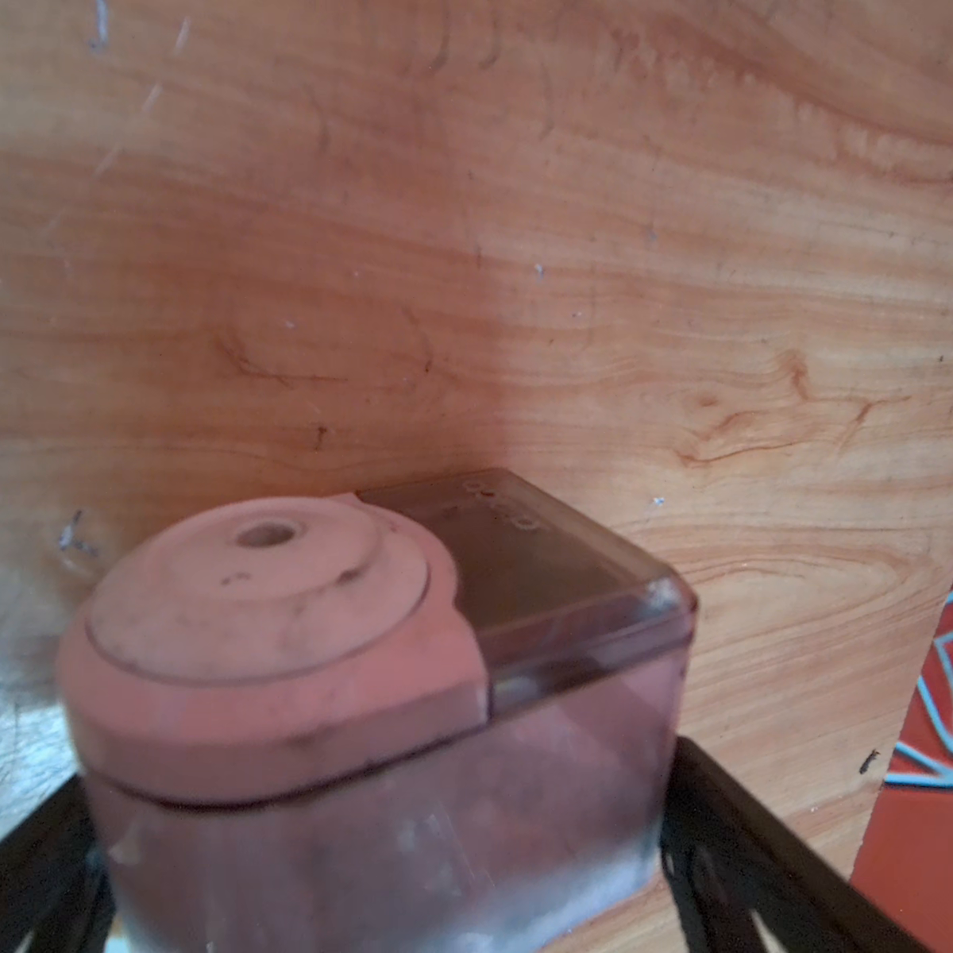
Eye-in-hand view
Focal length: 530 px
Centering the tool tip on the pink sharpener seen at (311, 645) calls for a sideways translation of 11 millimeters to the left.
